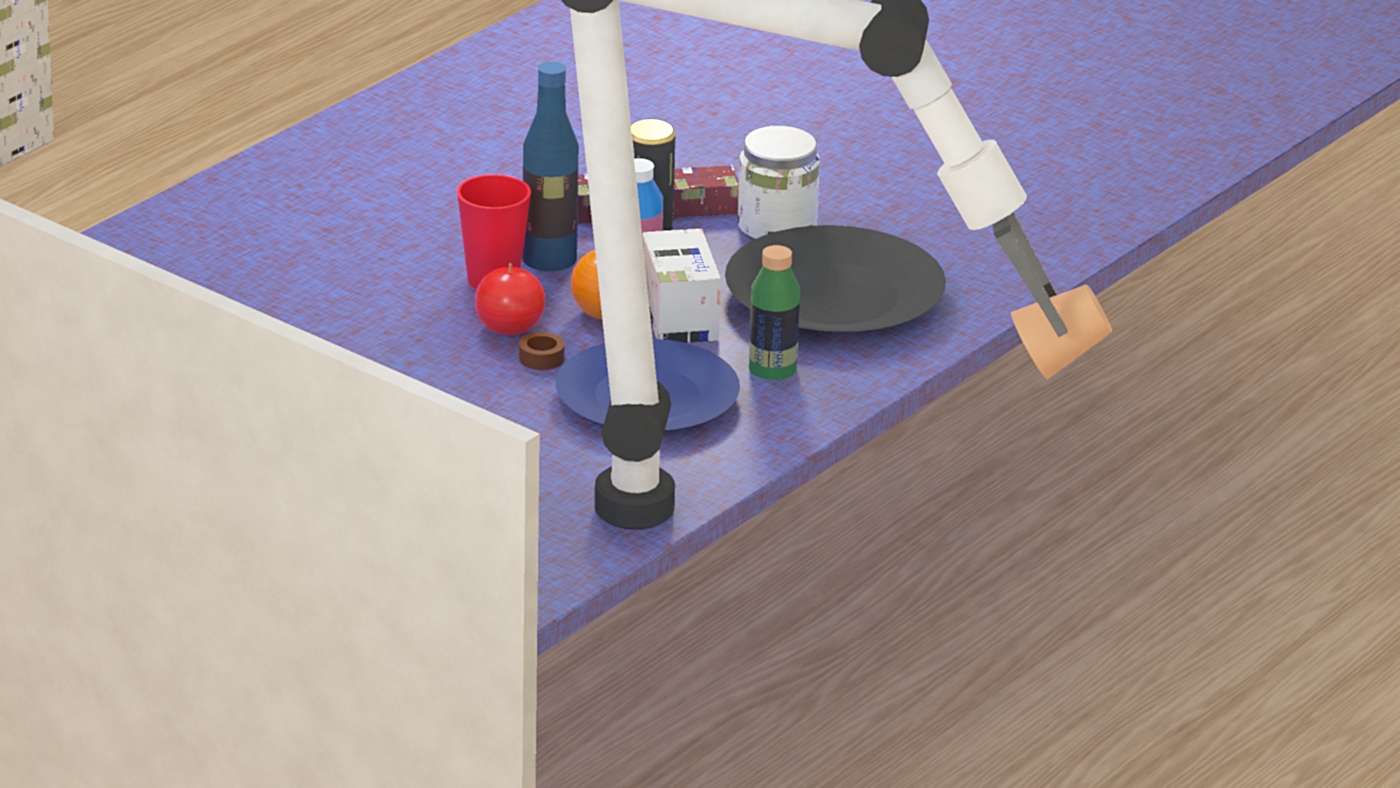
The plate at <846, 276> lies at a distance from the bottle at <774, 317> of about 25 centimetres.
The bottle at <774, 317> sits 504 centimetres from the camera.
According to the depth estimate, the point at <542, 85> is 518 centimetres from the camera.
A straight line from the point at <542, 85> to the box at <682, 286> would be 27 centimetres long.
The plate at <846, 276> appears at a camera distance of 527 centimetres.
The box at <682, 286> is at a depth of 511 centimetres.
